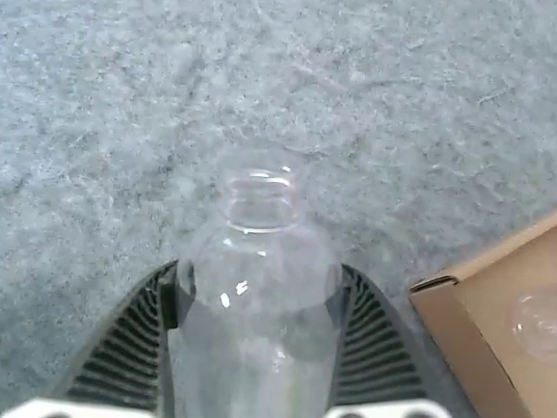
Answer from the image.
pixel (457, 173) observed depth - 26.5 centimeters
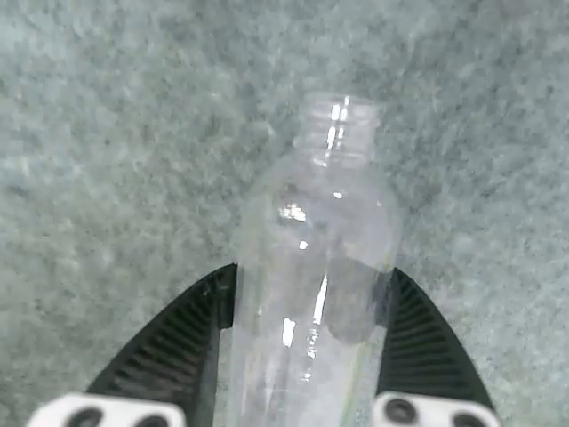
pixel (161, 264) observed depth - 14.4 centimeters
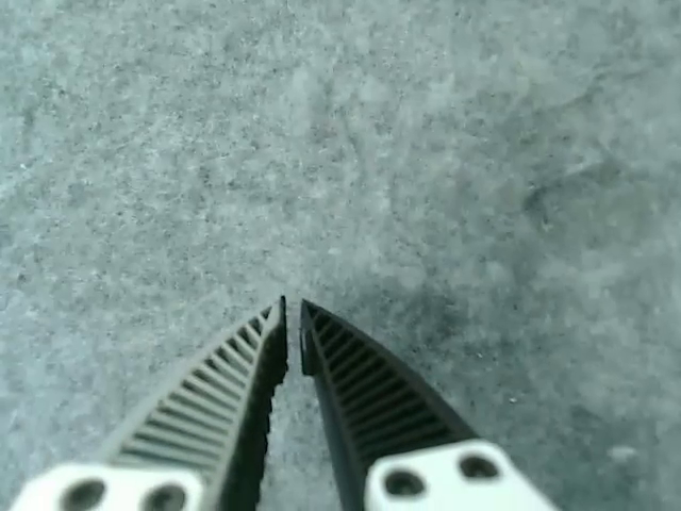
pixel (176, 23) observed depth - 17.6 centimeters
